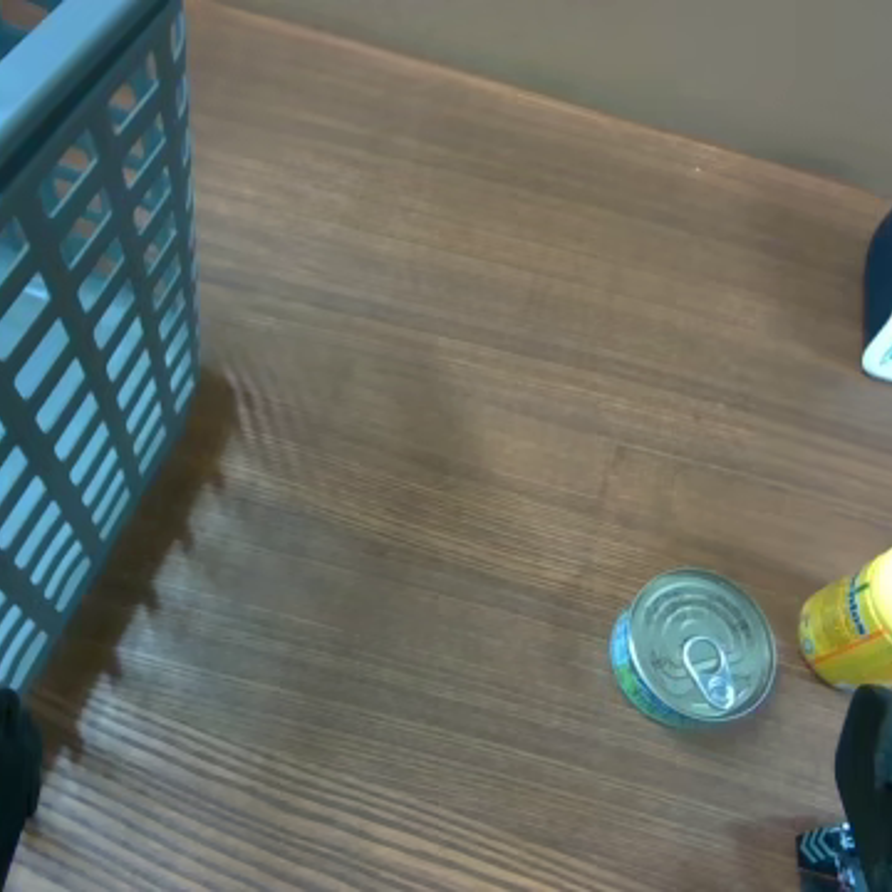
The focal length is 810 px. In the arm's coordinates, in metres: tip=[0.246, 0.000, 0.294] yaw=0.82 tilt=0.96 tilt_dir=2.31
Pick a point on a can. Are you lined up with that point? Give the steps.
Can: pixel (695, 640)
Going straight down, the gripper lands at: (361, 843)
Gap right in the image ≈ 0.157 m
Gap up in the image ≈ 0.089 m
Image right, in the arm's axes = (cos(yaw), sin(yaw)) = (cos(0.82), sin(0.82)) = (0.682, 0.731)
Image up, in the arm's axes = (-sin(yaw), cos(yaw)) = (-0.731, 0.682)
Move = gap right × image right + gap up × image up = 0.157 × (0.682, 0.731) + 0.089 × (-0.731, 0.682) = (0.042, 0.175) m
Target = tip + move = (0.246, 0.000) + (0.042, 0.175) = (0.288, 0.175) m
Distance to move = √(0.042² + 0.175²) = 0.180 m
Lined up (within 0.02 m)? 0.180 ≥ 0.02, so no
